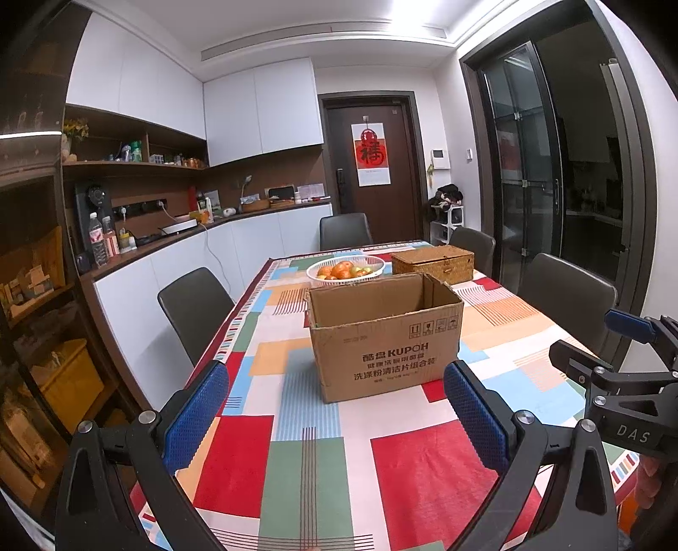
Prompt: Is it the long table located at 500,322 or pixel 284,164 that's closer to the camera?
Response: The long table located at 500,322 is the nearer one.

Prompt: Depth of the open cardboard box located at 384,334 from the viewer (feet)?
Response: I'd estimate 1.2 ft.

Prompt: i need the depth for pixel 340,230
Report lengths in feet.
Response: I'd say 6.3 ft.

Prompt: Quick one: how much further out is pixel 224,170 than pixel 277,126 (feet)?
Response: Something like 1.1 ft.

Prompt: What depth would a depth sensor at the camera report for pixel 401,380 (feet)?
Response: Its depth is about 1.3 ft.

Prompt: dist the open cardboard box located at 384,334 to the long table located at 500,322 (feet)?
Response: Roughly 1.2 ft.

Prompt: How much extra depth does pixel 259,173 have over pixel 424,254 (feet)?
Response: My estimate is 4.7 ft.

